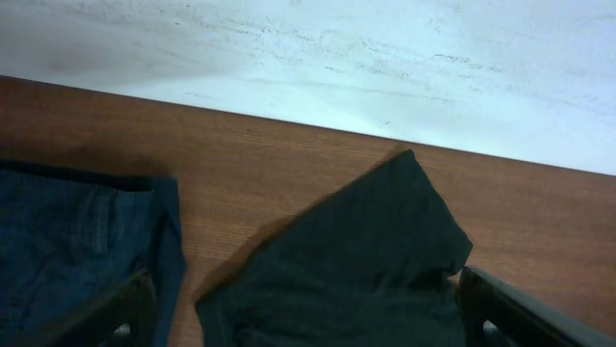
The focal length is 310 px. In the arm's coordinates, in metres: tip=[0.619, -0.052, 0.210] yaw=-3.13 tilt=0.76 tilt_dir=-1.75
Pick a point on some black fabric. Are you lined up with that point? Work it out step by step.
Black fabric: pixel (341, 284)
Spot straight below the gripper: (267, 272)
Gap right in the image ≈ 0.072 m
Gap up in the image ≈ -0.012 m
Image right, in the arm's axes = (cos(yaw), sin(yaw)) = (cos(-3.13), sin(-3.13)) = (-1.000, -0.012)
Image up, in the arm's axes = (-sin(yaw), cos(yaw)) = (0.012, -1.000)
Move = gap right × image right + gap up × image up = 0.072 × (-1.000, -0.012) + (-0.012) × (0.012, -1.000) = (-0.072, 0.011) m
Goal = tip + move = (0.619, -0.052) + (-0.072, 0.011) = (0.547, -0.041) m
Length of the move = √((-0.072)² + 0.011²) = 0.073 m
Lined up (within 0.02 m)? 0.073 ≥ 0.02, so no
